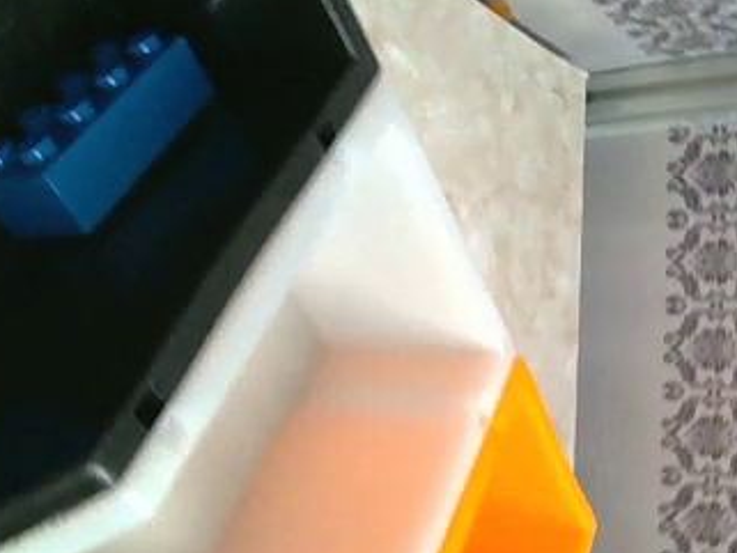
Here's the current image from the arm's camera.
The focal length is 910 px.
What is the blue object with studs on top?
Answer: A toy building brick
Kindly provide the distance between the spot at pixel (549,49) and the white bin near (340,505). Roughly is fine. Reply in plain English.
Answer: Around 377mm.
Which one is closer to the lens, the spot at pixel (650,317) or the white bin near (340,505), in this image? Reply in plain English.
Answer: That's the white bin near (340,505).
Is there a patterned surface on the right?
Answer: Yes, a surface with a dark ornate pattern runs along the right side.
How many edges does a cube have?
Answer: A cube has 12 edges.
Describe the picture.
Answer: A tilted close-up shows a black container holding a blue studded brick, next to a white container and an orange one, with a pale mottled surface and a patterned surface beyond.
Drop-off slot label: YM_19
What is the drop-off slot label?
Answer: The drop-off slot label is YM_19.
